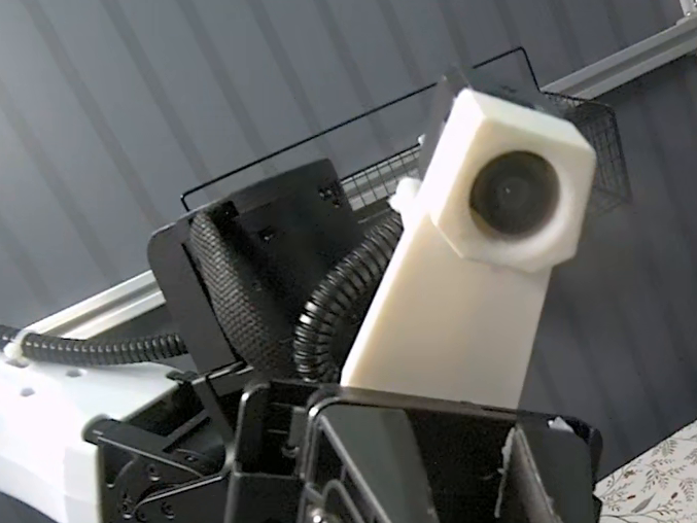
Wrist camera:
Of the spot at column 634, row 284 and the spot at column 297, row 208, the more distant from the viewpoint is the spot at column 634, row 284.
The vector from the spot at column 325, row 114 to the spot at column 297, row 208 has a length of 51.4 cm.
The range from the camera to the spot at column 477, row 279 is 18.1 cm.
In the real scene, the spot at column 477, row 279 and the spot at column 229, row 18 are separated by 61.7 cm, point to point.
